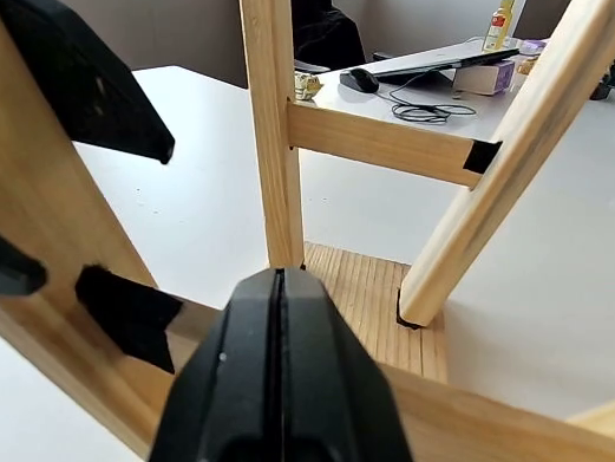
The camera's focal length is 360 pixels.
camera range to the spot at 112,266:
11.7 centimeters.
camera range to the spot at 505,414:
9.9 centimeters.
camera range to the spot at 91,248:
10.9 centimeters.
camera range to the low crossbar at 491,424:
9.6 centimeters.
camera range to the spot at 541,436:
9.5 centimeters.
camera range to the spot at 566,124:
16.9 centimeters.
